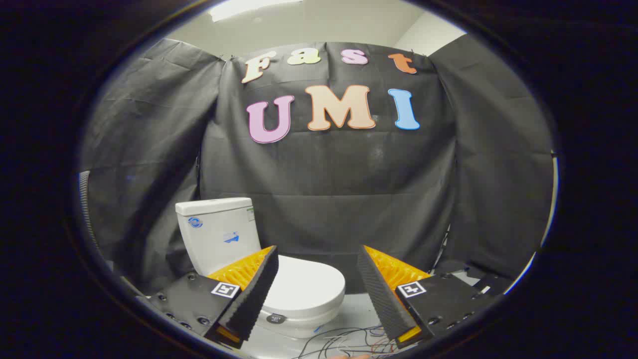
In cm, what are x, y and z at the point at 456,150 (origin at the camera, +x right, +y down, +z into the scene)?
(80.8, -24.4, 71.2)

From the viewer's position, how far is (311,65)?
74.6 centimetres

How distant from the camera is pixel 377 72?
2.359ft

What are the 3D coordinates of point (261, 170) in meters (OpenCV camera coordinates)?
(-0.326, -0.098, 0.838)

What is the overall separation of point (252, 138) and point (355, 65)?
2.717ft

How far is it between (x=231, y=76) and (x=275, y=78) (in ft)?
1.40

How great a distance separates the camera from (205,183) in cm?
84.7

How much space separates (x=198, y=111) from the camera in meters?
0.72

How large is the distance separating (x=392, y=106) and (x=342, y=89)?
0.29 meters

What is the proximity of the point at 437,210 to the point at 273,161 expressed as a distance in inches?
37.93

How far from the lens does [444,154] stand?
741 millimetres

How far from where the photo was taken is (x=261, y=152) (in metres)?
0.84

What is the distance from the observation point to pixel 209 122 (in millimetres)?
845

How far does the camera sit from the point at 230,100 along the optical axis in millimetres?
824

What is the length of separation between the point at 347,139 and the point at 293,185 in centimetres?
38.5

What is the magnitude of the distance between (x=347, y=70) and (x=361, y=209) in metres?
0.94

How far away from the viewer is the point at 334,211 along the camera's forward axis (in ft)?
2.72

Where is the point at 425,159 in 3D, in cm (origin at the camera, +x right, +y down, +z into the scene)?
(56.5, -16.5, 75.4)
